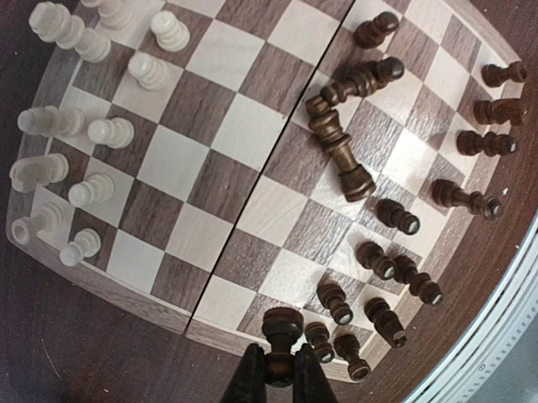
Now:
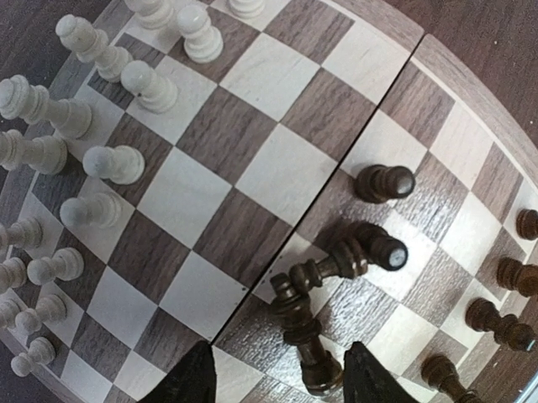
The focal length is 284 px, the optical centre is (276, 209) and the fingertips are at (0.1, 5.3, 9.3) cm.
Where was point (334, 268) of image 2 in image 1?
[353, 87]
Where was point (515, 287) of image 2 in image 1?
[491, 118]
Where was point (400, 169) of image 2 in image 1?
[387, 13]
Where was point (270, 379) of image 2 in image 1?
[313, 202]
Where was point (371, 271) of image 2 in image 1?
[377, 97]
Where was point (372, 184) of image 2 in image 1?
[368, 29]
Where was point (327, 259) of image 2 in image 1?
[346, 81]
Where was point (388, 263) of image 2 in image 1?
[392, 73]
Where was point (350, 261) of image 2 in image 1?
[364, 80]
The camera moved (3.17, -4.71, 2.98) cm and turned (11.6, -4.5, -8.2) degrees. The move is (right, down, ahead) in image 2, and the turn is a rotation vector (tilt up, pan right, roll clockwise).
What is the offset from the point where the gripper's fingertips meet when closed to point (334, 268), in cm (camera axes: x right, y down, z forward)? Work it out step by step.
Same point in image 1: (353, 87)
Lens distortion: too large to triangulate
Depth by eye ≈ 9.8 cm
Right of the camera = (x − centre x) × depth ÷ focal length = (334 − 276) × 9.8 ÷ 284 = 2.0 cm
Down from the camera = (y − centre y) × depth ÷ focal length = (268 − 209) × 9.8 ÷ 284 = 2.0 cm
From the fingertips = (right, down, depth) − fingertips = (2.0, 2.0, 9.8) − (0.1, 5.3, 9.3) = (1.9, -3.3, 0.5) cm
Would the fingertips close on that exact spot? no
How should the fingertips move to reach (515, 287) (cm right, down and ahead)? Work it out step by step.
Same point in image 1: (491, 118)
Lens distortion: too large to triangulate
Depth by eye ≈ 10.1 cm
Right of the camera ≈ 11.7 cm
Down from the camera ≈ 3.8 cm
From the fingertips = (right, down, depth) − fingertips = (11.7, 3.8, 10.1) − (0.1, 5.3, 9.3) = (11.6, -1.5, 0.8) cm
Would the fingertips close on that exact spot? no
